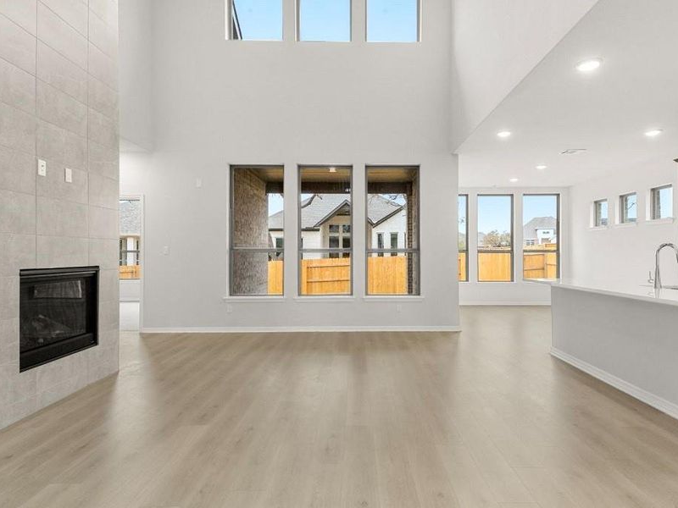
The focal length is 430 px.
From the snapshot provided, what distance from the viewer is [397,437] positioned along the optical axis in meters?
2.66

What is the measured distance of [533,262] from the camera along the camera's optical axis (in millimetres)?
9559

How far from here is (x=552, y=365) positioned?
435 centimetres

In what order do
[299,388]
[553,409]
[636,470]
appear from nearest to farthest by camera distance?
1. [636,470]
2. [553,409]
3. [299,388]

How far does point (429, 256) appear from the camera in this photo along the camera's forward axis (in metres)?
6.37

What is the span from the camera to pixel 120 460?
2.42 m

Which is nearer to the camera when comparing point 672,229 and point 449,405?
point 449,405

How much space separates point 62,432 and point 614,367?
168 inches

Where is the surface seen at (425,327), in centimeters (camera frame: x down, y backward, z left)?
(107, -634, -128)

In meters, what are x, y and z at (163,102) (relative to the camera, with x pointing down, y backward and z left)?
(-2.21, -6.38, 2.55)

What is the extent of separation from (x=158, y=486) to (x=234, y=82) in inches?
222

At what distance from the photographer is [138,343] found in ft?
18.5

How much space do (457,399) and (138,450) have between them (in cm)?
224

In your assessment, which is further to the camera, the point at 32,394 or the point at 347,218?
the point at 347,218

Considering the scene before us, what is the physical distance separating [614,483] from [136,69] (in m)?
6.65

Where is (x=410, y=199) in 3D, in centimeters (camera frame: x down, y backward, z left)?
(-84, -662, -110)

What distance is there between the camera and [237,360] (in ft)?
15.4

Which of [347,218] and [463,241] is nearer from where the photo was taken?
[347,218]

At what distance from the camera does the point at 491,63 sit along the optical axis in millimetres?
4528

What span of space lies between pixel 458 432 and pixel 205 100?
5675mm

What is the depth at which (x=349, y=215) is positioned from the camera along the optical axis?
667cm

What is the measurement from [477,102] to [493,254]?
17.1ft

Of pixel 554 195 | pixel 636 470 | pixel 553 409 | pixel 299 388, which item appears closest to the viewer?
pixel 636 470
